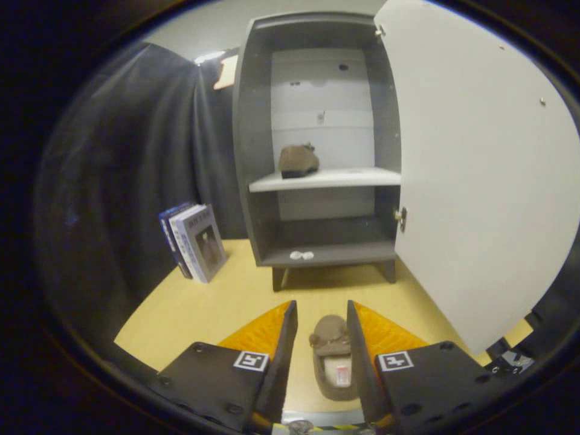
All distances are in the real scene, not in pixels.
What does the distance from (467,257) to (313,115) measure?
25.03 inches

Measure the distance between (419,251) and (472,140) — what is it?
0.259 meters

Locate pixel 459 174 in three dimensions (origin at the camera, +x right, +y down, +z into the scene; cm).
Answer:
(22.6, -7.2, 19.2)

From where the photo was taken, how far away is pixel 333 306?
0.443 metres

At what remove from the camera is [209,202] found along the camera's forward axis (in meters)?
0.897

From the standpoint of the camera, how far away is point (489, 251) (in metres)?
0.143

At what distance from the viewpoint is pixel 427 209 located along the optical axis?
28.6 cm

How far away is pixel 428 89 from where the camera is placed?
0.200 meters

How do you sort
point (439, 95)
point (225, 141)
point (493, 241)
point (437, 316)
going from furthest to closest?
1. point (225, 141)
2. point (437, 316)
3. point (439, 95)
4. point (493, 241)

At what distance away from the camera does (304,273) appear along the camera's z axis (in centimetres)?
59.6

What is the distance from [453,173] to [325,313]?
433 mm

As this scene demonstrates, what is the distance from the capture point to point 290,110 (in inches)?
23.24

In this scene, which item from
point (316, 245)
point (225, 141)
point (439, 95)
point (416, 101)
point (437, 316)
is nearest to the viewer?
point (439, 95)

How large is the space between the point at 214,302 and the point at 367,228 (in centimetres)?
54.2

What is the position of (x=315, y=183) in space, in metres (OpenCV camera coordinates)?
(0.050, -0.081, 0.399)

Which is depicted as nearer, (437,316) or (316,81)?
(437,316)

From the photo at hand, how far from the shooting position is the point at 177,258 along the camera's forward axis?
23.12 inches

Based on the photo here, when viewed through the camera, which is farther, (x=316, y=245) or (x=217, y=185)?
(x=217, y=185)

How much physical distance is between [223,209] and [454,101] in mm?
933

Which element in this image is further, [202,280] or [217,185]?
[217,185]

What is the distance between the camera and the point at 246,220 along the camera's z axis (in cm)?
42.7

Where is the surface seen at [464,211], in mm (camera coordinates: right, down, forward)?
(231, -12, 191)

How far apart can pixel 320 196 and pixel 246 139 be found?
38.9cm
